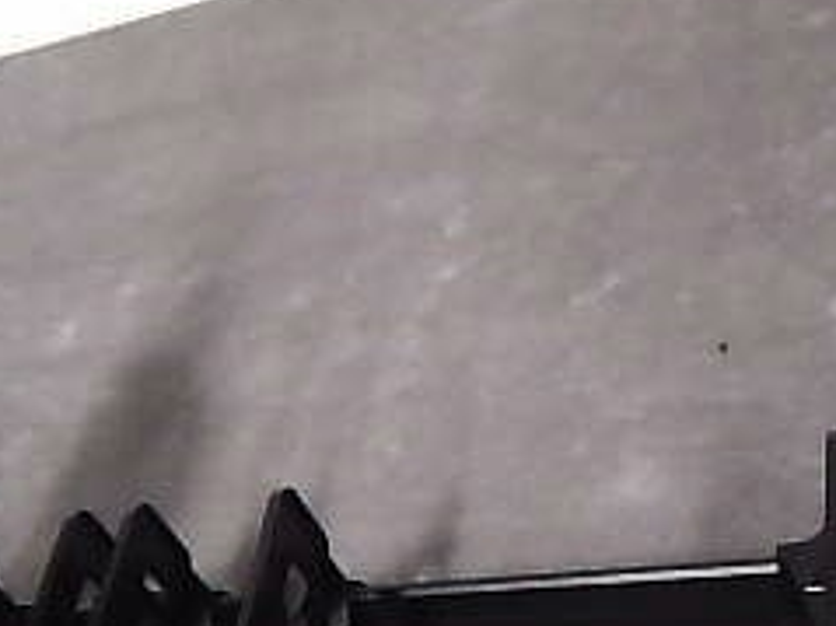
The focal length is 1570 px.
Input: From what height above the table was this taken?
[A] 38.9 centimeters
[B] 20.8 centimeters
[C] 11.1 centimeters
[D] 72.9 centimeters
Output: A
